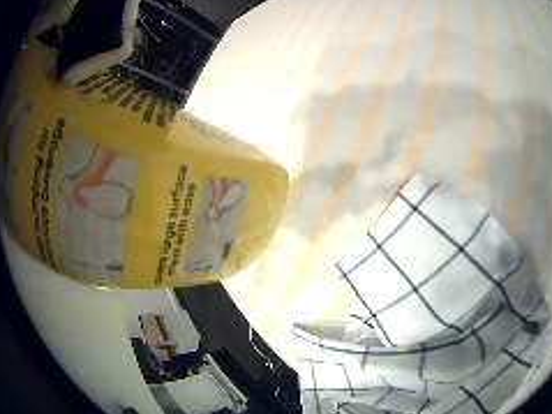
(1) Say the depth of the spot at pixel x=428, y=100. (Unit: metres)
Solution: approx. 0.131 metres
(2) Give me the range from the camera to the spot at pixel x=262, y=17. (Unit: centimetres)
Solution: approx. 49.2 centimetres
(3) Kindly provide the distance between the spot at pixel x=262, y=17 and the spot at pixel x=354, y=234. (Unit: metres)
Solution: approx. 0.923 metres
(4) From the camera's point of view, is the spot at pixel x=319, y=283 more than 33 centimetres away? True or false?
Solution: false
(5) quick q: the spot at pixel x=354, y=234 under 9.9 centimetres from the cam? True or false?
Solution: false
